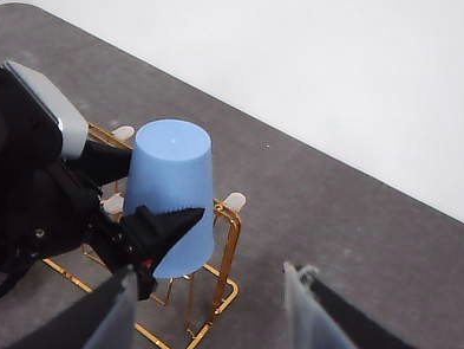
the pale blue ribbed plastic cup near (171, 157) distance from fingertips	22 centimeters
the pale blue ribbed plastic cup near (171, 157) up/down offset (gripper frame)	down by 4 centimeters
